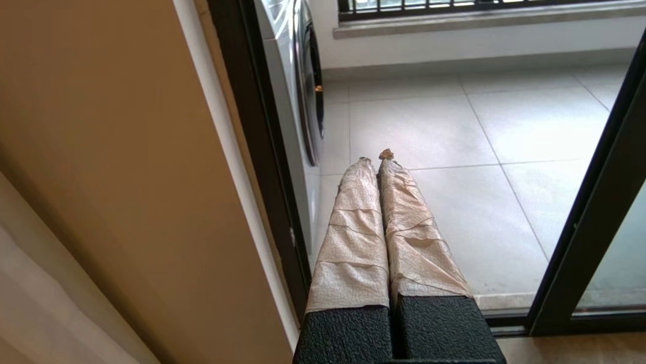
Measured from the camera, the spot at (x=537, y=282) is 1.14 metres away.
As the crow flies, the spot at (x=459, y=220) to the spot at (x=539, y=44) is 1.46 metres.
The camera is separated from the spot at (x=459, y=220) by 1.39 metres.
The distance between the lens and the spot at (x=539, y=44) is 2.21 metres.
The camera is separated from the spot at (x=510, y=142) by 1.72 metres.
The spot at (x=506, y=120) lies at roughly 1.86 metres from the camera.
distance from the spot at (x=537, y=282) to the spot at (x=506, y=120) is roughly 0.97 metres
